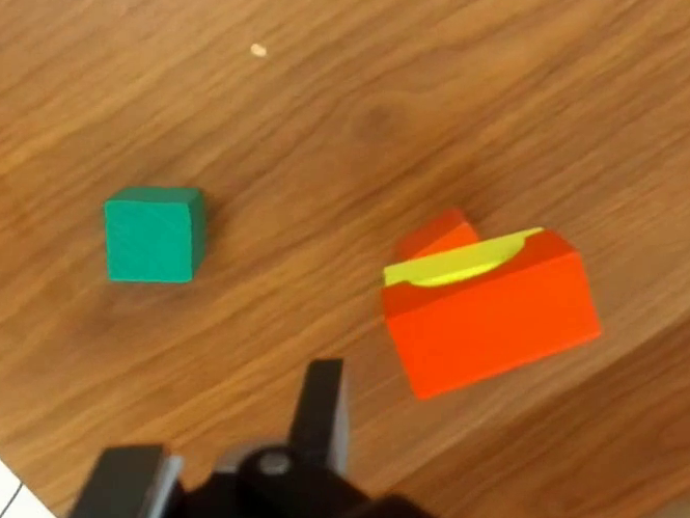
the surface at column 116, row 255 distance from lens	28.2 cm
d_depth(the surface at column 366, row 432, the surface at column 316, row 513)	23.0 cm
the surface at column 651, row 418 depth from viewpoint	32.6 cm
the surface at column 490, row 6 z-depth	28.0 cm
range the surface at column 90, row 218 to the surface at column 490, row 6	17.1 cm
the surface at column 280, row 108 z distance from camera	29.2 cm
Euclidean the surface at column 651, row 418–the surface at column 316, row 513	26.8 cm
distance from the surface at column 116, row 255 to the surface at column 366, row 432	12.8 cm
